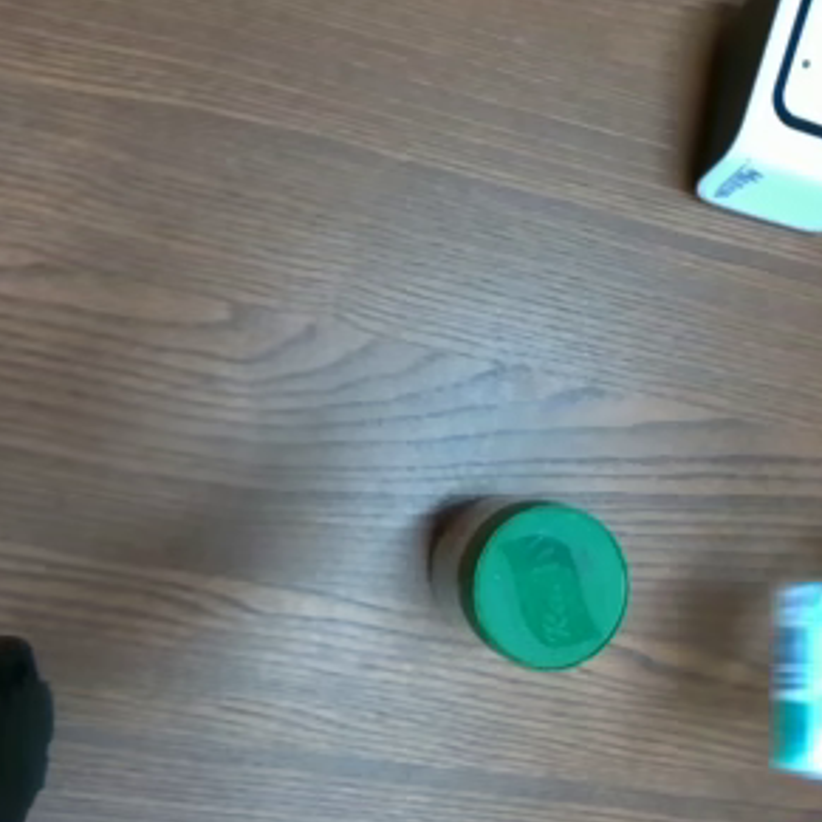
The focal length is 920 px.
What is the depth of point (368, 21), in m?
0.462
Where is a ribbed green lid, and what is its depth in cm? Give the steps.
Pixel: (543, 577)
Endpoints: (464, 586), (628, 586)
Apparent size = 628 - 464 = 164 px
Physical size ≈ 6.7 cm
Depth = focal length · physical size / apparent size = 920 · 6.7 / 164 = 37.6 cm
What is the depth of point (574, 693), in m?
0.452
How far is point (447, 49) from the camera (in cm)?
47.1
